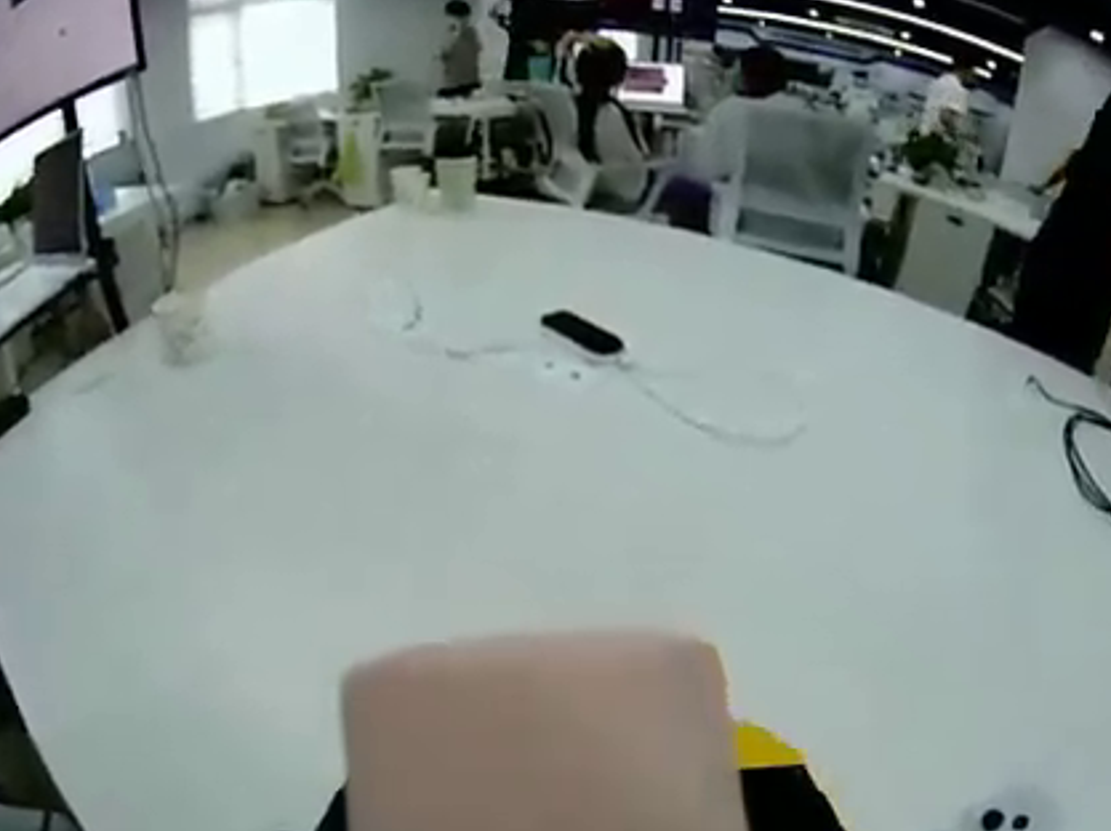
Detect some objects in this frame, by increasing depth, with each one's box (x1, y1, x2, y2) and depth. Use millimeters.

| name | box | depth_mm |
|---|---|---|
| white cup | [152, 293, 205, 365] | 560 |
| white cable | [400, 282, 807, 447] | 594 |
| white cup | [434, 157, 477, 210] | 982 |
| white cup | [389, 165, 429, 208] | 1056 |
| gray office chair | [714, 101, 879, 274] | 1668 |
| computer monitor | [618, 61, 685, 112] | 2430 |
| gray office chair | [376, 77, 437, 157] | 3134 |

